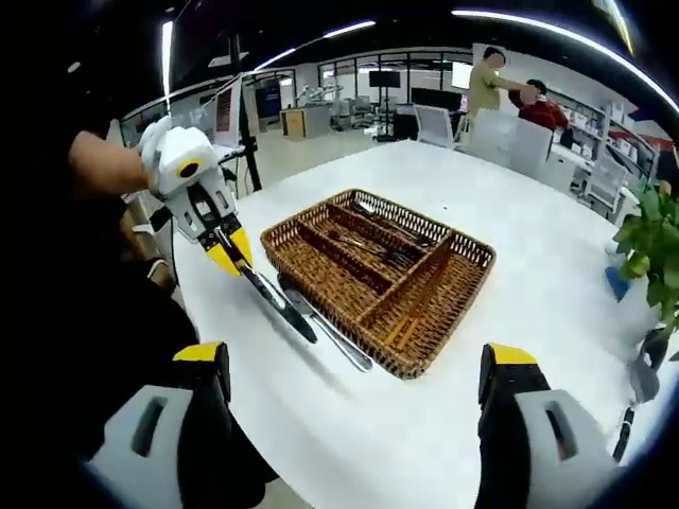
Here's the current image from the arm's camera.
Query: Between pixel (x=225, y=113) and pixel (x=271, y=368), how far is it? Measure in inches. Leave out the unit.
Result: 31.2
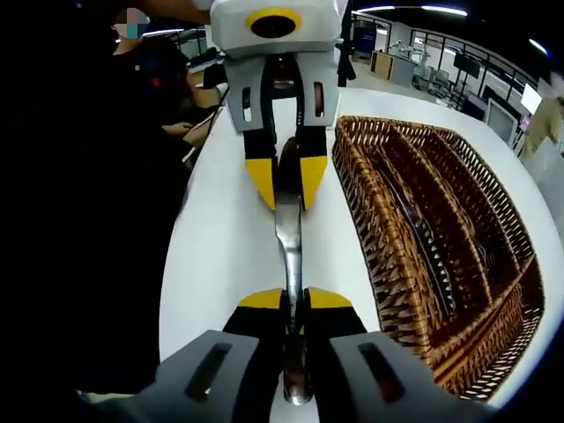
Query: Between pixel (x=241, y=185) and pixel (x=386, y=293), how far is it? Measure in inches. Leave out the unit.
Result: 7.3
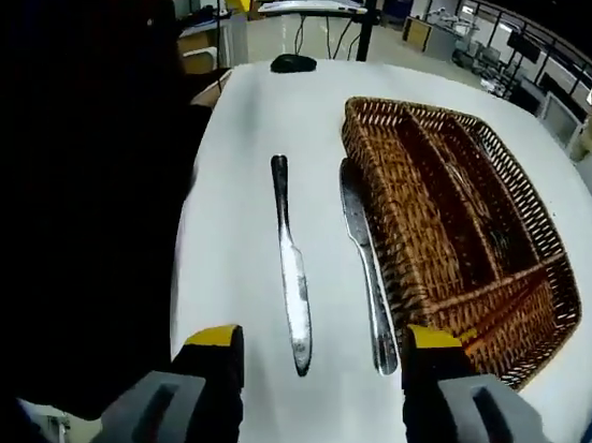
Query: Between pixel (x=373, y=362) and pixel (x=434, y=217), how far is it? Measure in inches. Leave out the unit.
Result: 6.2
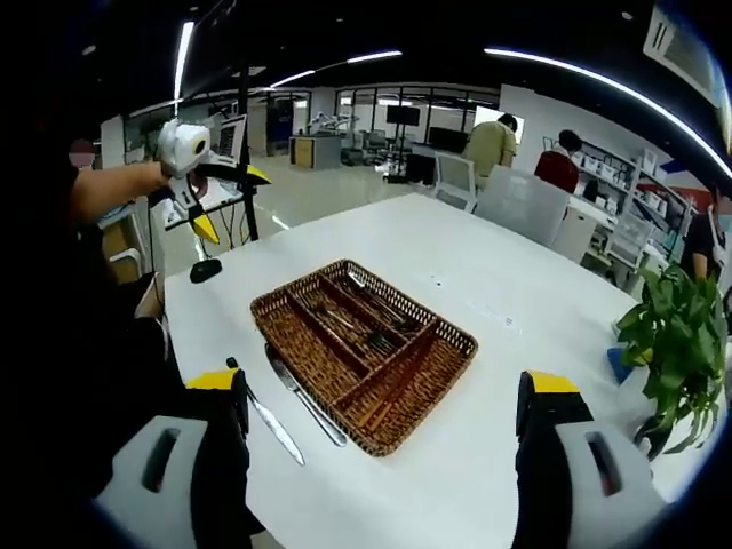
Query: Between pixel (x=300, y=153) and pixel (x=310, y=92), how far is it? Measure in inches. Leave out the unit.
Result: 96.7
